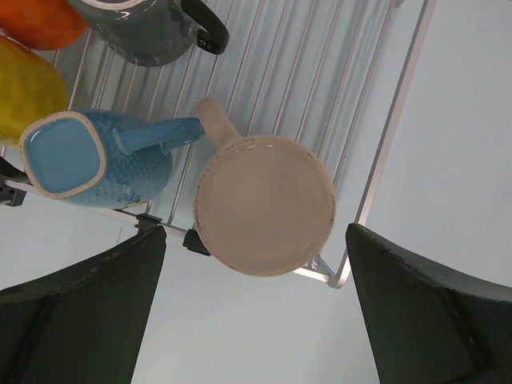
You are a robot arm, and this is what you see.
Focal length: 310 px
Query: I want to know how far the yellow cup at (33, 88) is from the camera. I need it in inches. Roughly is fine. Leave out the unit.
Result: 9
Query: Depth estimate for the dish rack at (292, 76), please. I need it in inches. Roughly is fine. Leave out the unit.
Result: 13
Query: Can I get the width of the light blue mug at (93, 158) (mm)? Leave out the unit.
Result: 68
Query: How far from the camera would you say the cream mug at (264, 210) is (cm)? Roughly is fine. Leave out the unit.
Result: 16
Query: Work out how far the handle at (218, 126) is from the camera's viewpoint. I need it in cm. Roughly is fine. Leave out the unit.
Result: 22
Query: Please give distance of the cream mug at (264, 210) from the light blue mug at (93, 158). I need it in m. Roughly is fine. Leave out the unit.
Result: 0.11
